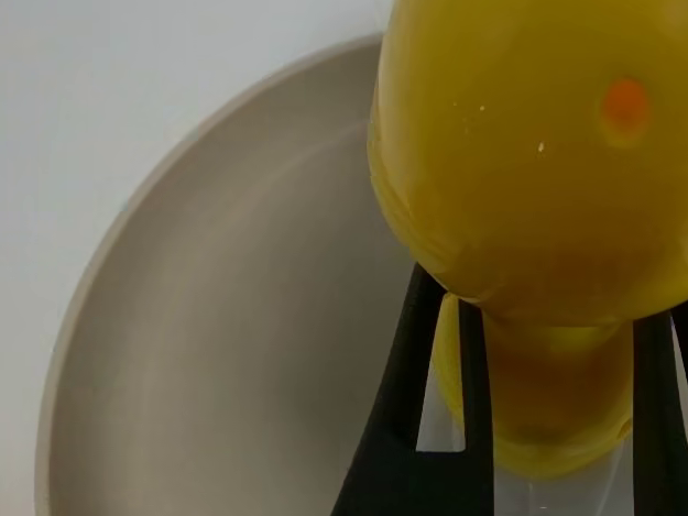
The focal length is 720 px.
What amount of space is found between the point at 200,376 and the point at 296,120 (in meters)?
0.083

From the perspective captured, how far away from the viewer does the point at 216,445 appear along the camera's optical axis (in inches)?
8.35

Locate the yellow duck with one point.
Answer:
(586,91)

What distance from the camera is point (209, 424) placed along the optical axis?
21.4 cm

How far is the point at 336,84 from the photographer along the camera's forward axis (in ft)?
0.762

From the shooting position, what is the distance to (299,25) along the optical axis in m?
0.270

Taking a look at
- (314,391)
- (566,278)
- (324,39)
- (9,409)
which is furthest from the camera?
(324,39)

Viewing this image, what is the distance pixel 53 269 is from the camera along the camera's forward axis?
0.827ft

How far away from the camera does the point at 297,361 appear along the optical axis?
0.715 feet

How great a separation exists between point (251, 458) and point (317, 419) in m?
0.021

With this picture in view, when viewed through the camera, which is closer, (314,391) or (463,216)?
(463,216)

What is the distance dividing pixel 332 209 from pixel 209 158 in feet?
0.129

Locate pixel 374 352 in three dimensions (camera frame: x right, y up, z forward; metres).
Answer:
(0.010, -0.028, 0.215)

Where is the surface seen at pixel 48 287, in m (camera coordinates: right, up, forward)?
(-0.091, -0.010, 0.250)

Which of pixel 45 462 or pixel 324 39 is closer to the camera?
pixel 45 462

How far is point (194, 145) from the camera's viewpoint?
221 millimetres

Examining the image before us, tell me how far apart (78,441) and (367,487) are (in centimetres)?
13.3

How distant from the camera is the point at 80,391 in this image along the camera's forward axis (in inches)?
8.02
